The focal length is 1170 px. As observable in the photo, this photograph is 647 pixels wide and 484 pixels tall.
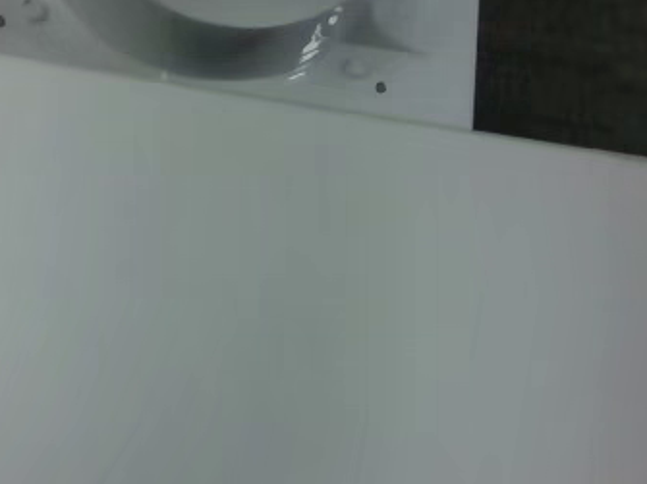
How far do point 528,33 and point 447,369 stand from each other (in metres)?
0.96

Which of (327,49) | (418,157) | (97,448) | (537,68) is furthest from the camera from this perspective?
(537,68)

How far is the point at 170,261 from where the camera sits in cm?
22.0

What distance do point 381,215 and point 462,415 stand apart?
4.2cm

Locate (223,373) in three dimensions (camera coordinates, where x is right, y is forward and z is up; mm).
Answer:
(-19, 217, -25)

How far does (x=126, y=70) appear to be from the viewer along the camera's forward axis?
753 millimetres

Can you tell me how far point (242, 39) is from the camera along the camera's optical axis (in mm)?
722

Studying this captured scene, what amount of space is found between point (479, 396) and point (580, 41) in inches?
38.51

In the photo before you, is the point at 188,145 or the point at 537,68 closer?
the point at 188,145

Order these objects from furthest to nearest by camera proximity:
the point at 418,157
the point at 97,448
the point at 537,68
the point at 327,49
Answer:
1. the point at 537,68
2. the point at 327,49
3. the point at 418,157
4. the point at 97,448

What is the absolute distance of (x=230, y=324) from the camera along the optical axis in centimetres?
22.0

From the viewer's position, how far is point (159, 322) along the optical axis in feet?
0.71

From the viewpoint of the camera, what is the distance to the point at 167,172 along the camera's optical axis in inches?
8.81

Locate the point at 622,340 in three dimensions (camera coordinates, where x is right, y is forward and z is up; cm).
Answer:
(6.0, 24.2, -2.0)

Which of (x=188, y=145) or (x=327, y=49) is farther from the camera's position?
(x=327, y=49)

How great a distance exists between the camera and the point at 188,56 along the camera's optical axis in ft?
2.44

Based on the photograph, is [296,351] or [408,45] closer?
[296,351]

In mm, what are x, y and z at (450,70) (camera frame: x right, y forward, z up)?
(87, 820, 118)

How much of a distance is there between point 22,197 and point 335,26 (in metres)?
0.58

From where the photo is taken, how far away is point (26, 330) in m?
0.21

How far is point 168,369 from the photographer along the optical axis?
0.21 metres

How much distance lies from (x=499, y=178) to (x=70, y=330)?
0.09m

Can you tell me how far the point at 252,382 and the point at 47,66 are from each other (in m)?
0.07
